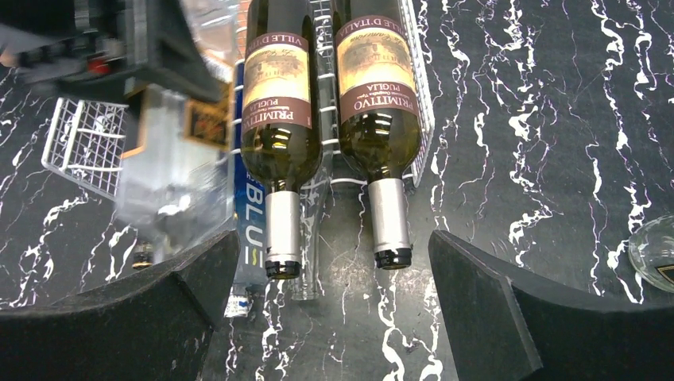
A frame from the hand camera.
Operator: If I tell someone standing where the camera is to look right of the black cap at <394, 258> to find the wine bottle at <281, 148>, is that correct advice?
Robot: no
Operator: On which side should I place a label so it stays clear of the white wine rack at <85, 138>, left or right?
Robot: right
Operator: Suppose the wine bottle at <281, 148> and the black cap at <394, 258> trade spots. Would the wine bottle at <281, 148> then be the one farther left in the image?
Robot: no
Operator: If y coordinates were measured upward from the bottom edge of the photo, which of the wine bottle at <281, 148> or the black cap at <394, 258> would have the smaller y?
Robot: the black cap
